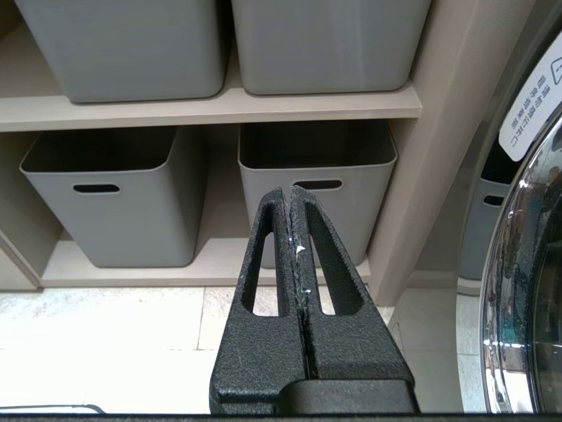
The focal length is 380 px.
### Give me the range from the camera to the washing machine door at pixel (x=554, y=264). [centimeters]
31.6 cm.

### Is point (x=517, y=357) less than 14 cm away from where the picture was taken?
Nope.

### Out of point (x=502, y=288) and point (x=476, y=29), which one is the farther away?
Point (x=476, y=29) is the more distant one.

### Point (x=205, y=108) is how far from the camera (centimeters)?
Roughly 53.1 cm.

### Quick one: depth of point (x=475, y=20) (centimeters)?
39.4 cm from the camera.

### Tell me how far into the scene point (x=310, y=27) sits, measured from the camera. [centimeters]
It's 46.3 cm away.

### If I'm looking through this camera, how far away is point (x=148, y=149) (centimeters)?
It's about 87.8 cm away.

